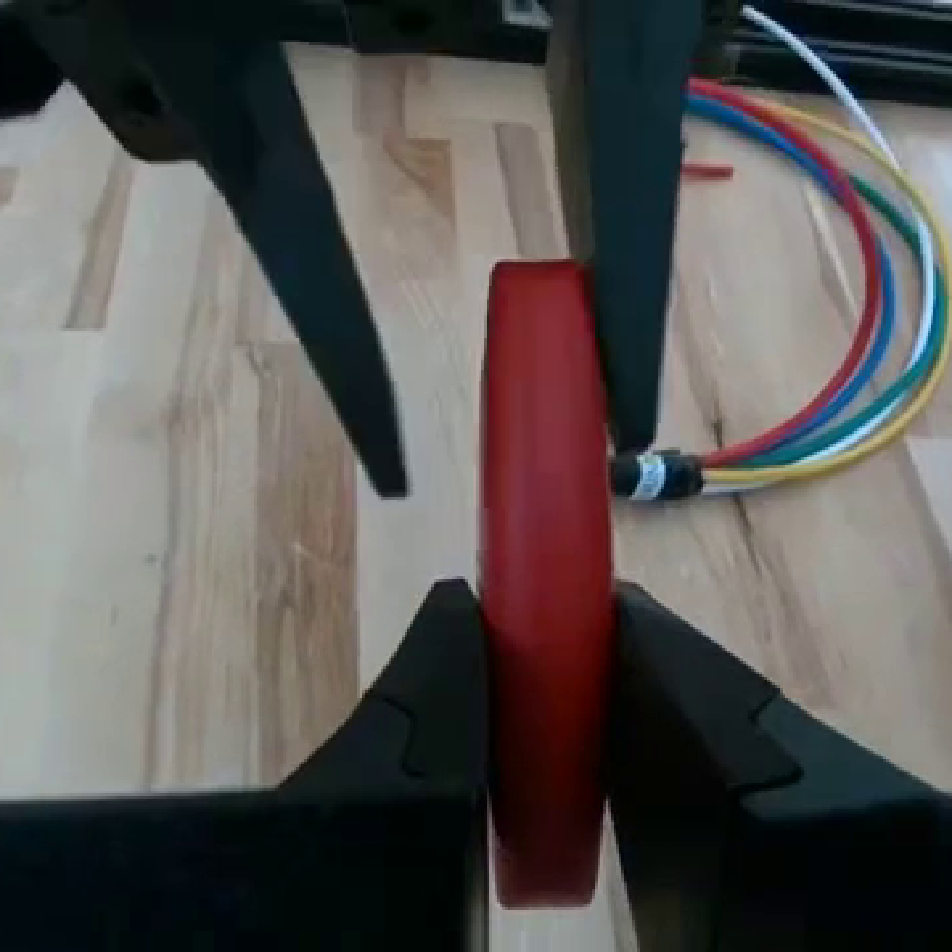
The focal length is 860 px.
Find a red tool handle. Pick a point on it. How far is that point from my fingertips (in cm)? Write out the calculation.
Where the fingertips would meet: pixel (562, 624), depth ≈ 10.9 cm
Red tool handle: pixel (548, 604), depth ≈ 8.8 cm
Forward = object depth − fingertip depth = 8.8 − 10.9 = -2.1 cm
Right of the fingertips ≈ -0.3 cm
Down from the fingertips ≈ -0.6 cm
Distance = √(forward² + right² + down²) = √((-2.1)² + (-0.3)² + (-0.6)²) = 2.2 cm
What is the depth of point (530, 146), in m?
0.40
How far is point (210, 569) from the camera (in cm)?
26.8
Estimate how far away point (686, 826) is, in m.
0.07
